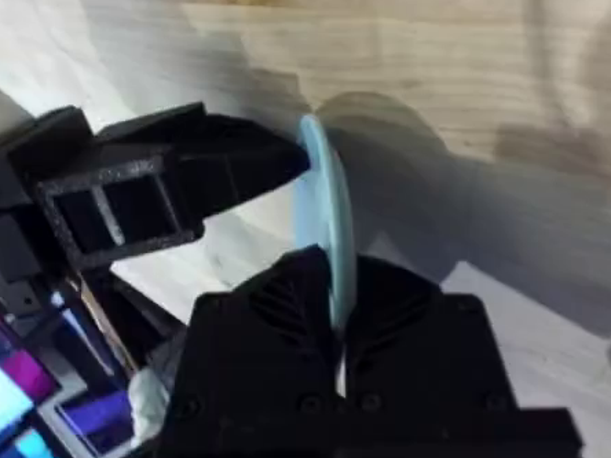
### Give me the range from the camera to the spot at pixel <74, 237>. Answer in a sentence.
The z-distance from the camera to the spot at pixel <74, 237> is 0.198 meters.

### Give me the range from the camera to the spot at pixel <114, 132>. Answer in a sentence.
The z-distance from the camera to the spot at pixel <114, 132> is 0.241 meters.

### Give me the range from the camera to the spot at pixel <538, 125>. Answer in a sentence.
The z-distance from the camera to the spot at pixel <538, 125> is 0.150 meters.

